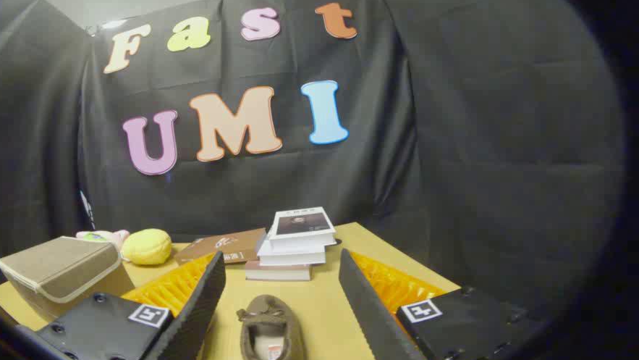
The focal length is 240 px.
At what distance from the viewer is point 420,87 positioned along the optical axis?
0.997 metres

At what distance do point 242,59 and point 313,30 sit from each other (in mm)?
414

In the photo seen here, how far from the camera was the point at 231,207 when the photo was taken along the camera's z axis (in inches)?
38.98

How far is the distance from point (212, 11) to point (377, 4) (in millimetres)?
940

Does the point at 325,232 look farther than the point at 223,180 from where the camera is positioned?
No

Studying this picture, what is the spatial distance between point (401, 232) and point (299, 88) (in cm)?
92.7

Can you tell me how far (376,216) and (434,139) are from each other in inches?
19.23

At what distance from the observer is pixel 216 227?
0.987 m

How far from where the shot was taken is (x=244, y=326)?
27.6cm

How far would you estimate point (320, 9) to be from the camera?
97.6cm

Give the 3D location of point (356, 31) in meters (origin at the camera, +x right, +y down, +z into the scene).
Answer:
(0.230, -0.887, 1.017)

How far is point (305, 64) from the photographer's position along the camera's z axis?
0.992 metres

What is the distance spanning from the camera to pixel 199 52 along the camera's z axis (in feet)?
2.934

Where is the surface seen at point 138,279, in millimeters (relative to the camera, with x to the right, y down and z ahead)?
(-467, 325, 447)

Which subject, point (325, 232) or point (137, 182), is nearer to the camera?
point (325, 232)

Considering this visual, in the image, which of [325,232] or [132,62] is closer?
[325,232]

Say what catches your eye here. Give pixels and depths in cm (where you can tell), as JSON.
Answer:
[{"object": "brown book", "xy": [222, 246]}, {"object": "yellow plush toy", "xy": [147, 246], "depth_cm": 53.7}, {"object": "wooden table", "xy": [331, 327], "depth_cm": 34.3}, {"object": "brown slipper", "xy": [271, 340], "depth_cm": 27.6}, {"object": "storage box", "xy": [59, 273]}]

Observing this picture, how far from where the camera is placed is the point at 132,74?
2.714 ft
